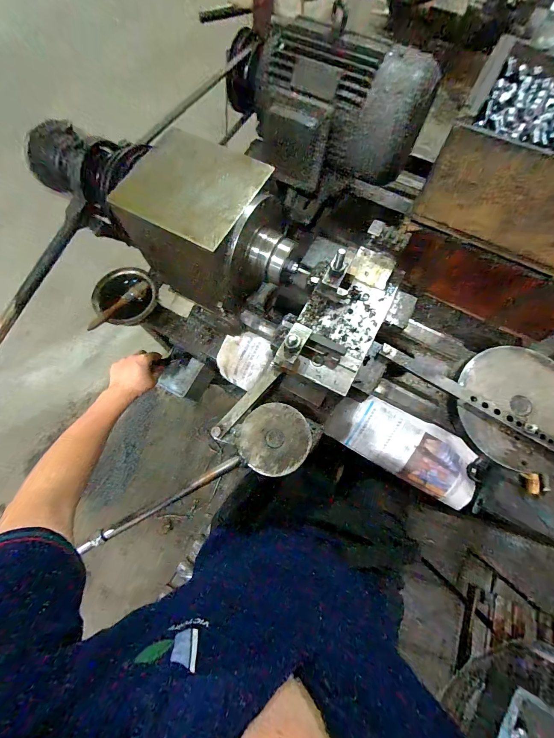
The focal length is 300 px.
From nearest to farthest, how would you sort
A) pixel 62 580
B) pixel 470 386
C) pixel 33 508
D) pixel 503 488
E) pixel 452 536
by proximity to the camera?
pixel 62 580
pixel 33 508
pixel 470 386
pixel 503 488
pixel 452 536

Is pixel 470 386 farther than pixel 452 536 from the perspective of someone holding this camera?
No

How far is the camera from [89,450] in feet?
1.455

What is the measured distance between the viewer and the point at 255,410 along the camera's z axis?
0.440 m

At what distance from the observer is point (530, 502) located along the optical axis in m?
0.546

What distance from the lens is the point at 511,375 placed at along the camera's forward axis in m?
0.478

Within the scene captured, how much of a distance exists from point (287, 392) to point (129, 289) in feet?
1.417

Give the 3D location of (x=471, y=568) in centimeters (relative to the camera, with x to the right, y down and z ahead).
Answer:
(38.8, 39.8, 60.6)

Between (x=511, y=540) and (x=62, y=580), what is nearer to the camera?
(x=62, y=580)

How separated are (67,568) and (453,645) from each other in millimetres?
667

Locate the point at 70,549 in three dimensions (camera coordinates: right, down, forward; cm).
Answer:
(-20.2, 17.6, 29.7)

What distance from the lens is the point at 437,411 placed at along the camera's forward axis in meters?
0.474

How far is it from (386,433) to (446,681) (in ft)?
1.428

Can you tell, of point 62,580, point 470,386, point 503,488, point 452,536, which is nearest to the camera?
point 62,580

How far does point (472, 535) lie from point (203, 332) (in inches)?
28.03

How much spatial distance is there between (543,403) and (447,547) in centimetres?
36.6

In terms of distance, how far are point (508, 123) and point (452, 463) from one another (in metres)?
0.513

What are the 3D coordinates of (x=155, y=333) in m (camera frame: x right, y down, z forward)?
(-0.274, -0.080, 0.685)

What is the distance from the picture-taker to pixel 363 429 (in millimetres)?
573

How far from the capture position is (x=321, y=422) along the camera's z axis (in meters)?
0.455

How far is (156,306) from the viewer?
2.145 feet

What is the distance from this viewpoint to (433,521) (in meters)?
0.653

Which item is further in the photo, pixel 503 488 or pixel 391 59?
pixel 503 488
